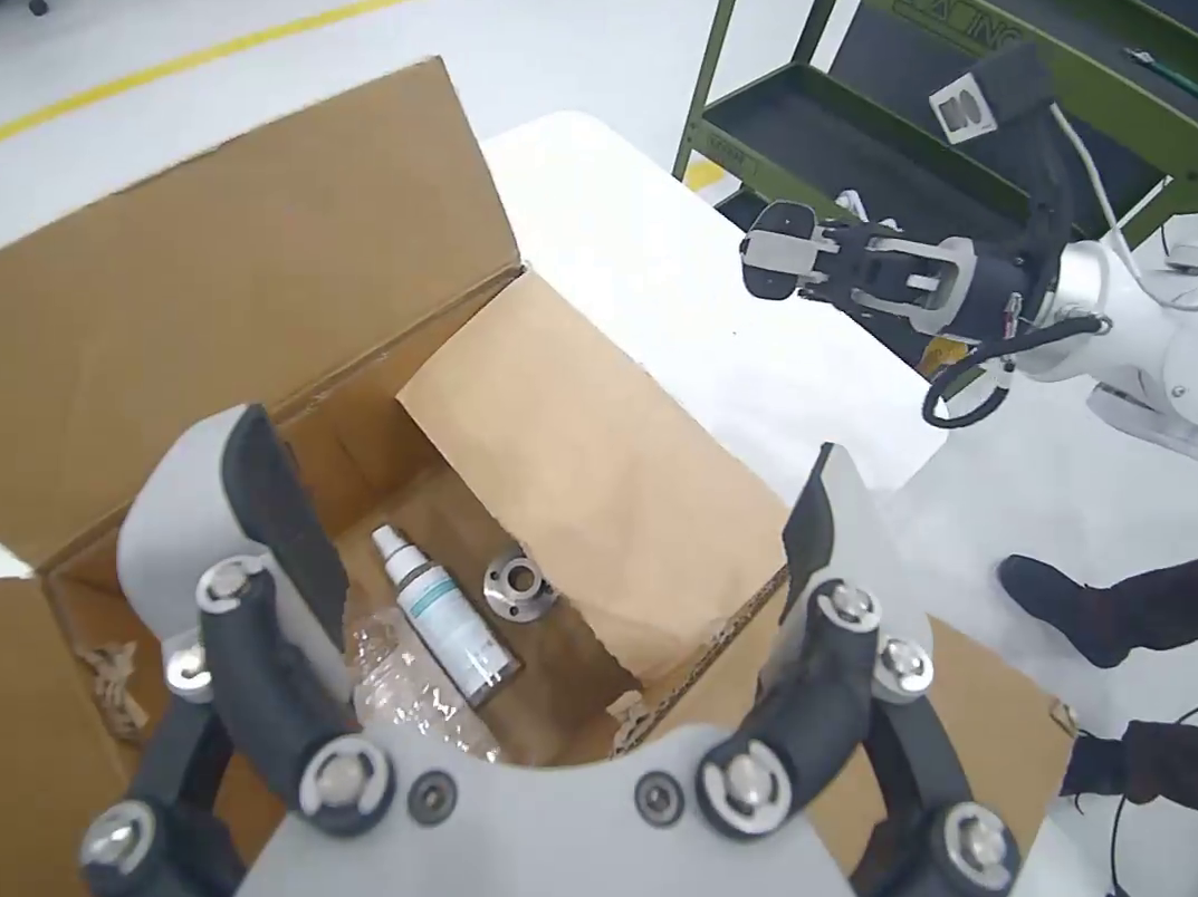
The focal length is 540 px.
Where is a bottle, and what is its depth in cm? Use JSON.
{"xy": [444, 619], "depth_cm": 35.4}
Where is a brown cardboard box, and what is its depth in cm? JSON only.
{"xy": [331, 268], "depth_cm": 28.2}
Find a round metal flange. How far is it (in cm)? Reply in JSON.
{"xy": [514, 587], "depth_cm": 39.0}
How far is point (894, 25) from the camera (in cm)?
108.8
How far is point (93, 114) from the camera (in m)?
1.587
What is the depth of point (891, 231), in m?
0.289
